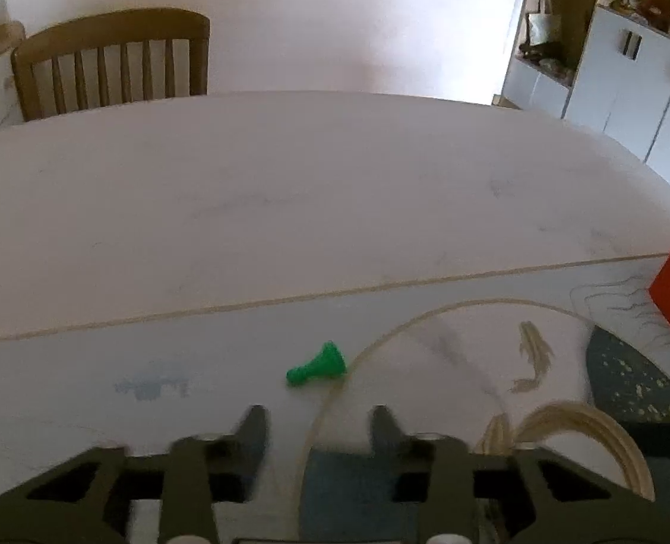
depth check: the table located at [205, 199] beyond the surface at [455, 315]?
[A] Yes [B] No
A
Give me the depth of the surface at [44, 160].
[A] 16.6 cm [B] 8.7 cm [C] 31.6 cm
C
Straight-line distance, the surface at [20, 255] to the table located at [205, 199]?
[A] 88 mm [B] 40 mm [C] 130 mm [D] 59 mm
C
